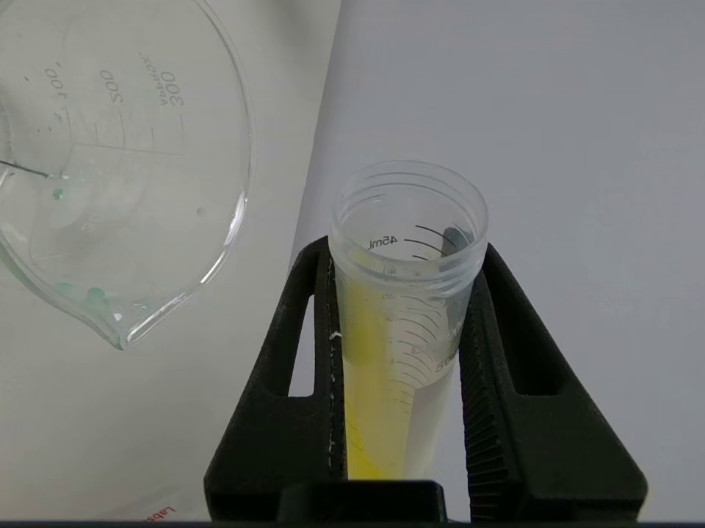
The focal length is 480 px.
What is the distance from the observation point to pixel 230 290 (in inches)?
12.65

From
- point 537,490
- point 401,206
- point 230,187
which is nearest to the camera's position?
point 537,490

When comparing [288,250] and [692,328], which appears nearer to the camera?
[692,328]

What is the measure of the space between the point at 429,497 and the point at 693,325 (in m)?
0.314

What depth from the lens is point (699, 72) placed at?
0.313 meters

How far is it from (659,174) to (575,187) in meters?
0.052

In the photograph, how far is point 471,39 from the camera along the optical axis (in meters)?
0.371

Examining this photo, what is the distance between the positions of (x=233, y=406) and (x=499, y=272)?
11.26 inches

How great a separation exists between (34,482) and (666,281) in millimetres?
368

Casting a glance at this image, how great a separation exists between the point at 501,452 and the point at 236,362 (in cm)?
29.1

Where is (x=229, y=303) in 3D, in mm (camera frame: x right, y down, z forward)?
(-83, 26, 322)

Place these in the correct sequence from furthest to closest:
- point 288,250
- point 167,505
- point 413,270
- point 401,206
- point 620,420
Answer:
point 288,250 > point 620,420 > point 167,505 > point 401,206 > point 413,270

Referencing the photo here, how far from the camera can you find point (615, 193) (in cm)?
32.4

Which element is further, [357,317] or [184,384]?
[184,384]

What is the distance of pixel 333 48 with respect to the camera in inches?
16.28

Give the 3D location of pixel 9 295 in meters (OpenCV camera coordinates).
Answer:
(-0.134, 0.012, 0.186)

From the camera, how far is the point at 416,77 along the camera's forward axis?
384 mm

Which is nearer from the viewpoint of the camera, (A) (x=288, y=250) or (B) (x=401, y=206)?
(B) (x=401, y=206)

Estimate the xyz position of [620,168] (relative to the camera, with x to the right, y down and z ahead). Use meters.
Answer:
(0.183, -0.065, 0.324)

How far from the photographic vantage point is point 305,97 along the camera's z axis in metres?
0.376

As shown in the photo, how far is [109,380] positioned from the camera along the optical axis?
237 mm

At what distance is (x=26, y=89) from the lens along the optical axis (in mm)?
169
